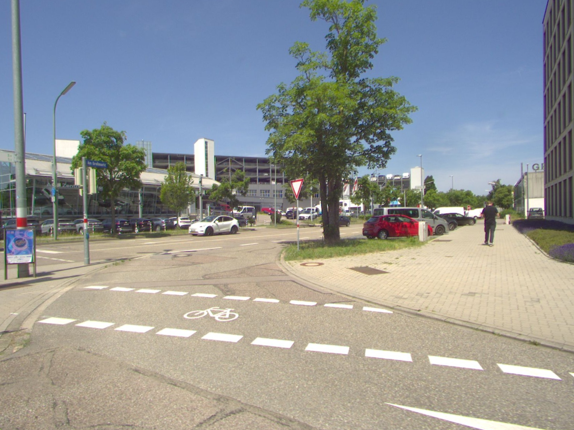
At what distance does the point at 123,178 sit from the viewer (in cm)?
2780

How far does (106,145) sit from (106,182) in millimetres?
3356

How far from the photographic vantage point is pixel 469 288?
7.62 meters

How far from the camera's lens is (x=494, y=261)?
11.0 m

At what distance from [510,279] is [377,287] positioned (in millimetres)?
3163

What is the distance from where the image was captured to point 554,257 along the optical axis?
34.6ft

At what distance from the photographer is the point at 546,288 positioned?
7.41 metres

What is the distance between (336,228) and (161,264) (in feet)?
26.6

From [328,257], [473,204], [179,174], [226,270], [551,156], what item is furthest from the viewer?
[473,204]

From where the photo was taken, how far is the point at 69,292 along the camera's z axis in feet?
24.1

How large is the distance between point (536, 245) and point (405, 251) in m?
5.35

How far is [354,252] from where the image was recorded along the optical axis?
13.7 meters

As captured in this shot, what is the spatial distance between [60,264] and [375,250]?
37.8ft

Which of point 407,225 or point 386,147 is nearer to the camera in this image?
point 386,147

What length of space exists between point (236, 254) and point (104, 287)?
735cm

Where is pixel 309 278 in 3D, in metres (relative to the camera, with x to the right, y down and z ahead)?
(0.58, 1.60, 9.36)

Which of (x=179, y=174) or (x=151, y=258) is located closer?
(x=151, y=258)

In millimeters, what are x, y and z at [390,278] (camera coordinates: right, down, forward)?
(2578, 1524, 9018)

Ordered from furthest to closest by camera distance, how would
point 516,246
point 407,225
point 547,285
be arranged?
point 407,225 > point 516,246 > point 547,285

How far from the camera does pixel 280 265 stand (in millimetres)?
11839

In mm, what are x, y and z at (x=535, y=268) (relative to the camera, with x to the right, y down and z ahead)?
(6471, 1343, 9547)

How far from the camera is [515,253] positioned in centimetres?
1251

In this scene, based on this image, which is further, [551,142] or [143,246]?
[551,142]
